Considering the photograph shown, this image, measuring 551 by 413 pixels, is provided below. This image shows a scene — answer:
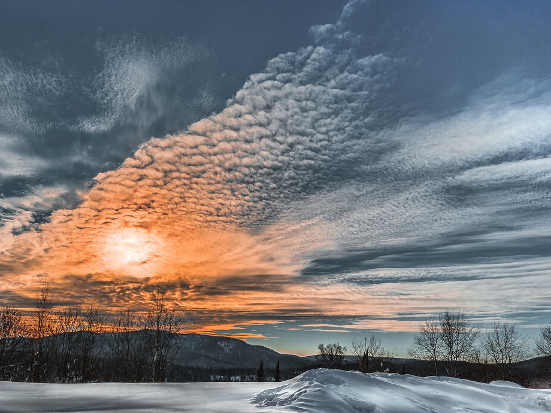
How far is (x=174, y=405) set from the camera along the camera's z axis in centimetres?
960

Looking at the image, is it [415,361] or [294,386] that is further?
[415,361]

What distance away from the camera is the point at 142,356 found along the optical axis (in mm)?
62946

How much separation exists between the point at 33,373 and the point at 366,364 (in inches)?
2030

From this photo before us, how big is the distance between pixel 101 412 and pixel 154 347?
4934 cm

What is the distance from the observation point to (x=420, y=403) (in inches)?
437

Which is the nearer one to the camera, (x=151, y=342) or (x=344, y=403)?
(x=344, y=403)

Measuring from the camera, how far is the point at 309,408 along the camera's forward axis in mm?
8619

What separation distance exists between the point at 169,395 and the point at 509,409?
1035 cm

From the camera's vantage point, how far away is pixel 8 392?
10368mm

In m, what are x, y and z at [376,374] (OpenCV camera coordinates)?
(3.76, 6.32, 14.52)

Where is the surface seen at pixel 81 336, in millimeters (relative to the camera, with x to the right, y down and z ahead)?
(-34664, 23071, 66830)

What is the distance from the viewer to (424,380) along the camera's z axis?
14755 millimetres

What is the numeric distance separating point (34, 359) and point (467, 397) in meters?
53.5

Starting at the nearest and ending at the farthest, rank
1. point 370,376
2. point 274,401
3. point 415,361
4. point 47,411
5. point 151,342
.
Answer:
1. point 47,411
2. point 274,401
3. point 370,376
4. point 151,342
5. point 415,361

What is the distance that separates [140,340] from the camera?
64.6 meters

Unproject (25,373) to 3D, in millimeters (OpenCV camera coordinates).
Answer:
(-49086, 32805, 73281)

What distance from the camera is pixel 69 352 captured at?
211 ft

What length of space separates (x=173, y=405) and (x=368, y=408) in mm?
4844

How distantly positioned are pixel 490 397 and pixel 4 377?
60.9 meters

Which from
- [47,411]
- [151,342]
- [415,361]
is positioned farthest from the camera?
[415,361]

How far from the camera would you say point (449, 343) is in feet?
190

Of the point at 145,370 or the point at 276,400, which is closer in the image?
the point at 276,400
